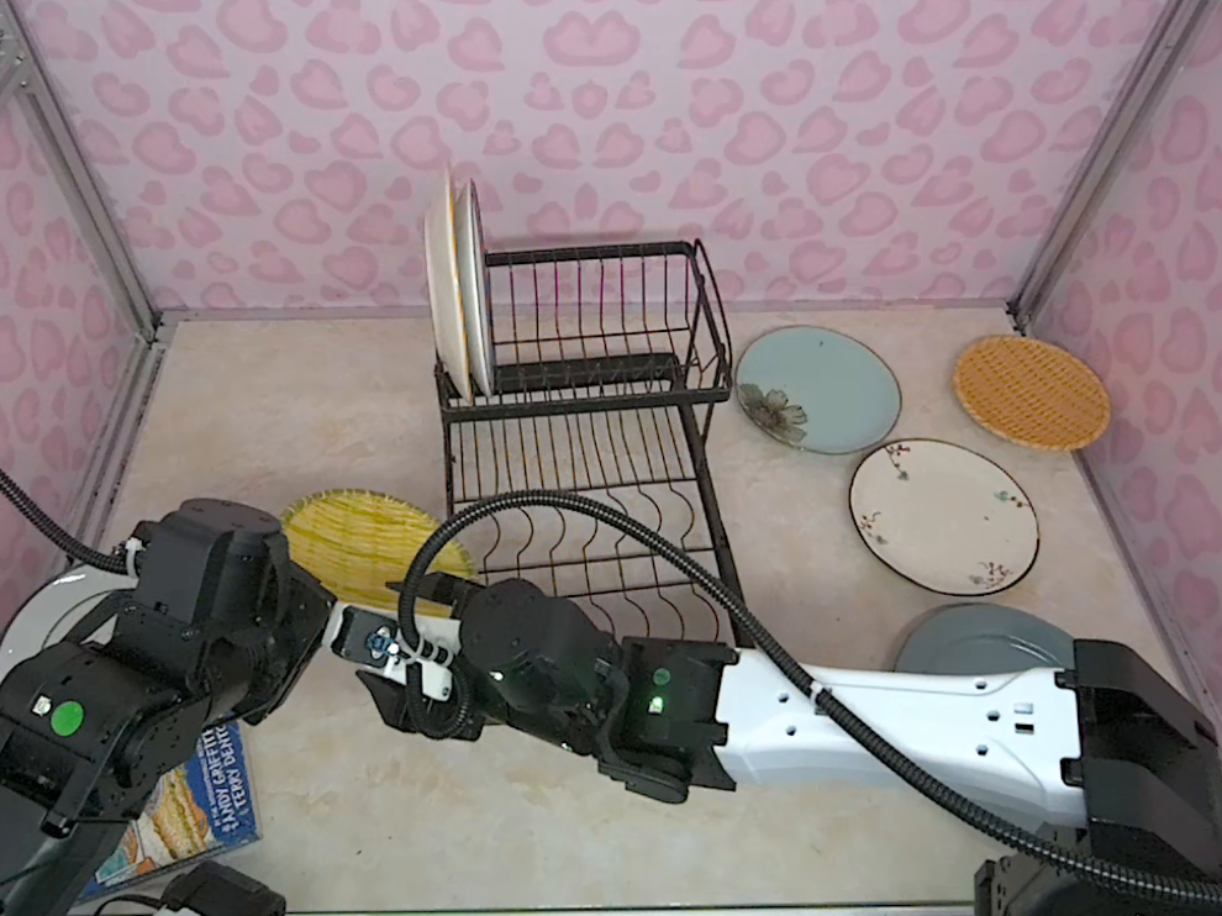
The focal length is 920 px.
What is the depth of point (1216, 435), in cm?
94.3
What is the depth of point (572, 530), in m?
0.990
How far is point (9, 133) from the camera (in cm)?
97.7
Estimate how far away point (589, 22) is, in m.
0.968
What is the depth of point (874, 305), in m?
1.258
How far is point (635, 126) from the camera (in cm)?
106.0
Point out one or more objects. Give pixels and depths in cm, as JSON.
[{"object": "white plate orange sunburst", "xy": [482, 336], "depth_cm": 92.7}, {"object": "star plate yellow rim", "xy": [442, 237], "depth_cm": 72.5}, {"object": "pale blue flower plate", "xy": [822, 390], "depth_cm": 113.2}, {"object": "orange woven tray", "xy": [1034, 394], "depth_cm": 112.7}, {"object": "white plate small drawings", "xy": [937, 514], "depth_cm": 102.4}]
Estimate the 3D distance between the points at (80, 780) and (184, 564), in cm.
10.8
